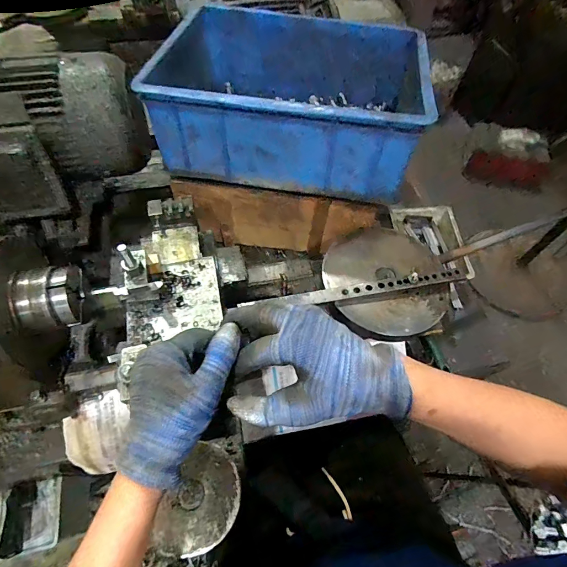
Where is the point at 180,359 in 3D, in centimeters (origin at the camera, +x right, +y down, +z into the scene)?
(-7.7, 5.7, 26.8)

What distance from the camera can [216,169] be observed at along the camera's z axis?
0.566 meters

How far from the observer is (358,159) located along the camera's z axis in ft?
1.687

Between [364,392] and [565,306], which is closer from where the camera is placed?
[364,392]

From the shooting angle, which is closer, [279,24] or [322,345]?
[322,345]

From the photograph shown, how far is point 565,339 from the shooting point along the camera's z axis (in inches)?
58.85

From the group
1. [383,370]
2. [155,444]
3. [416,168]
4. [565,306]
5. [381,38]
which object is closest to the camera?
[155,444]

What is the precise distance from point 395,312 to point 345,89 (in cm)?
45.4

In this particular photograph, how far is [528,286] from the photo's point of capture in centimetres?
169.8

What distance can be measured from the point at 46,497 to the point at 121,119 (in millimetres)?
601

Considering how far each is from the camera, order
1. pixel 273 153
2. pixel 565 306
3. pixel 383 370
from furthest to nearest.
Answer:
1. pixel 565 306
2. pixel 273 153
3. pixel 383 370

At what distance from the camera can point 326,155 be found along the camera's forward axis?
0.518 meters

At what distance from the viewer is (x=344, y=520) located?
471mm

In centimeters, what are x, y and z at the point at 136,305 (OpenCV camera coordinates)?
(-17.9, 2.6, 43.2)

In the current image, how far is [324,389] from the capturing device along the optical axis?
0.252 m

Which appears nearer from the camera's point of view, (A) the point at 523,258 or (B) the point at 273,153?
(B) the point at 273,153

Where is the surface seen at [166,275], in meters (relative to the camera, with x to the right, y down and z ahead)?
(-0.149, -0.010, 0.455)

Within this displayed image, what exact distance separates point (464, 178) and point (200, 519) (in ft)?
7.277

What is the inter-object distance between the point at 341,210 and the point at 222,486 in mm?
447

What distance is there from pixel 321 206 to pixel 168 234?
25.4cm

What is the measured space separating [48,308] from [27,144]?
0.273m

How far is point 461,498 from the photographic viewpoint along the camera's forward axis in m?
1.143

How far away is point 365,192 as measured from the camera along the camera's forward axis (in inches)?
21.89
